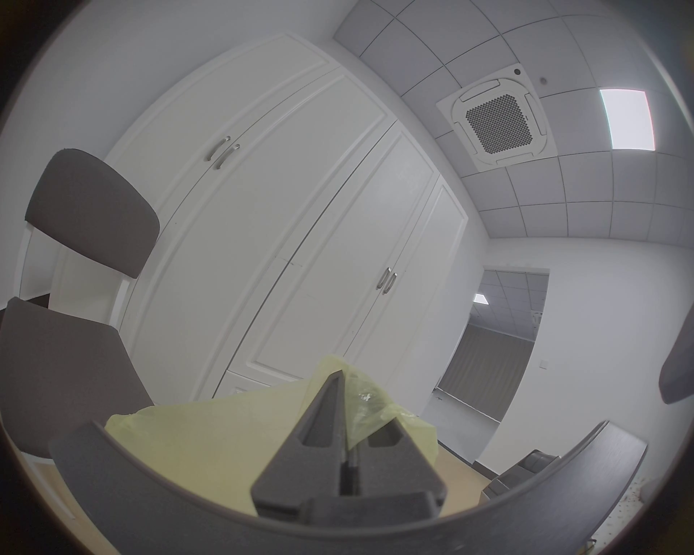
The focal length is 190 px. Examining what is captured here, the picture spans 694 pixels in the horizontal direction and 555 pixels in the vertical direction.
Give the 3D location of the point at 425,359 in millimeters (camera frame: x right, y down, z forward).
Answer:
(918, 946, 1976)

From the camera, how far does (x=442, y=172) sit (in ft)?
5.819

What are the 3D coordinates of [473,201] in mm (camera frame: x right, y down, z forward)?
(1740, -1057, 2167)

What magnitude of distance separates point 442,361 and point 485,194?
7.351 feet

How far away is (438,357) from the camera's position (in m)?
2.099

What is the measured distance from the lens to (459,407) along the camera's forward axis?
4.460 metres

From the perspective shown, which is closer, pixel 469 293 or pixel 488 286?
pixel 469 293

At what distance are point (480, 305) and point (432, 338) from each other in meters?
4.016

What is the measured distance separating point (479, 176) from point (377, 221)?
6.662 ft

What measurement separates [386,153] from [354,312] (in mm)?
736

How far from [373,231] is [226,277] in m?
0.576

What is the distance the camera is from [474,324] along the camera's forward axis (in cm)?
590.0

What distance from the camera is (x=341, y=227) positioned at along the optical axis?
69.5 centimetres

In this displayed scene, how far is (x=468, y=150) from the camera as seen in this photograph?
5.076ft

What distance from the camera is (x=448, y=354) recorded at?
2.183m

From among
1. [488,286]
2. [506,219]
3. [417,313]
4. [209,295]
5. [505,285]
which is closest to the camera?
[209,295]

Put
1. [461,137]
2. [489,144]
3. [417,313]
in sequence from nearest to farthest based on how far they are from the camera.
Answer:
[417,313] < [489,144] < [461,137]

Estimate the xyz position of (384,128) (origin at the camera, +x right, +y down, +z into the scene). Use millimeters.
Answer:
(178, -716, 736)

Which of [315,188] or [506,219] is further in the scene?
[506,219]

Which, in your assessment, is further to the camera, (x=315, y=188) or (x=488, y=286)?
(x=488, y=286)

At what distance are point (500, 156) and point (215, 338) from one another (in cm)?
258.9

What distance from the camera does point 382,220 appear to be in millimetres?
779

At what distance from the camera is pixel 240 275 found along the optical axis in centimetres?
54.7
